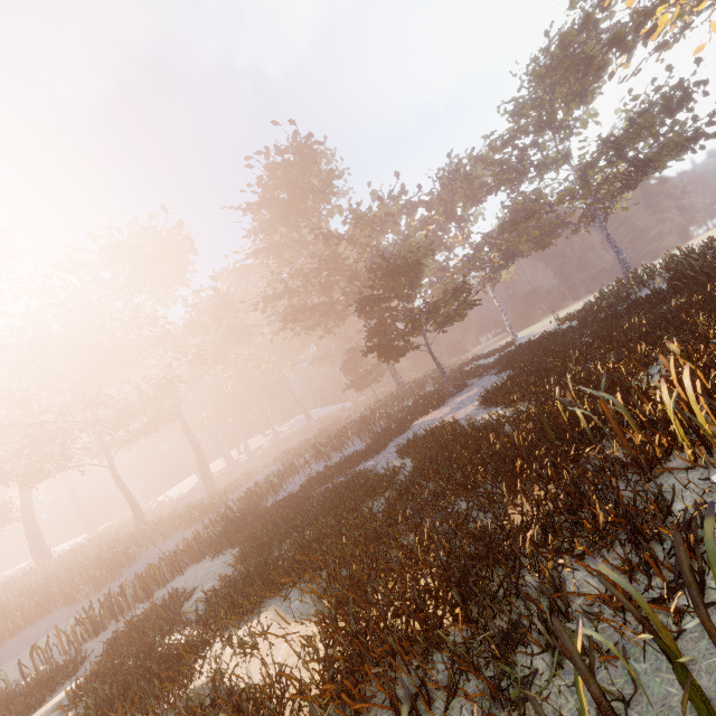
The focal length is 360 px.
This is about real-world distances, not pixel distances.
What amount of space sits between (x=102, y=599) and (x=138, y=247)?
3733cm

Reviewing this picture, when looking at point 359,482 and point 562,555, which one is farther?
point 359,482

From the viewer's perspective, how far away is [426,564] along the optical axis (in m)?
5.56

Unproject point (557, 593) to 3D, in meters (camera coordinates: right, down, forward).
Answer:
(1.96, 2.31, 3.51)

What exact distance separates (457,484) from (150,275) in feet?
160

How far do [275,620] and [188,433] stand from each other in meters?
44.8

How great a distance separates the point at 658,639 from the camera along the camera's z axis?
2219 mm

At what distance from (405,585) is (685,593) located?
11.2 ft

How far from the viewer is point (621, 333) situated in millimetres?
11312

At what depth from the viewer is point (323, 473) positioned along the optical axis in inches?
667

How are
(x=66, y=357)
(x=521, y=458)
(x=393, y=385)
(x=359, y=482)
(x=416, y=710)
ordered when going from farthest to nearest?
(x=393, y=385), (x=66, y=357), (x=359, y=482), (x=521, y=458), (x=416, y=710)

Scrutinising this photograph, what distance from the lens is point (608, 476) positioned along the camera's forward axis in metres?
5.09

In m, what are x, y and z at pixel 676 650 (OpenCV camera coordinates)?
(2.23, 2.05, 2.51)

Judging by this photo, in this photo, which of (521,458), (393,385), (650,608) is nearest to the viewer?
(650,608)

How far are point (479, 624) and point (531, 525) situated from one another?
1.48 m

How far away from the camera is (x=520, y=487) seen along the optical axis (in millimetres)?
5652

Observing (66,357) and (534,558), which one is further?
(66,357)

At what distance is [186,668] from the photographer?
20.8 ft

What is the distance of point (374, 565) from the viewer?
6.28 meters

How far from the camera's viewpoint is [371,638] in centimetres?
434

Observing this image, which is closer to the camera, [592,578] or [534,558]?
[592,578]

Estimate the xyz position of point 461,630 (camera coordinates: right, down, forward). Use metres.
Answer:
(1.05, 2.75, 3.62)

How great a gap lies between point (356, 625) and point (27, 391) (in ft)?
134
